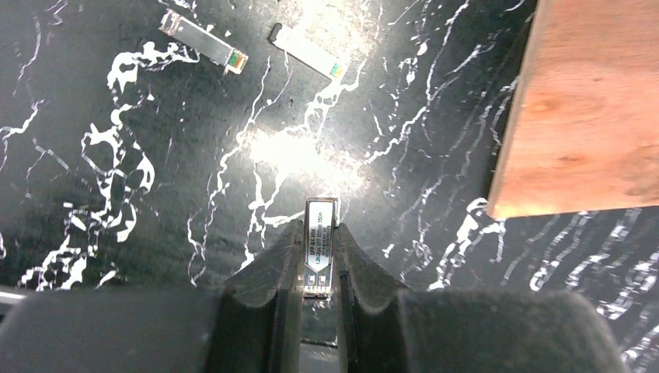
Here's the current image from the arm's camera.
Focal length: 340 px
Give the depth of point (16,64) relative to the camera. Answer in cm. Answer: About 21.2 centimetres
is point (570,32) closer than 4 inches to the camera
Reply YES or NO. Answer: NO
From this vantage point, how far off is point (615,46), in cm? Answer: About 27.1 centimetres
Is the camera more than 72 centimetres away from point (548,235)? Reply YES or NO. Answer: NO
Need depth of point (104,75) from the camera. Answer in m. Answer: About 0.223 metres
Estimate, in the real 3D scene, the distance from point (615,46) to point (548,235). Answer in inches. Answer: About 7.6 inches
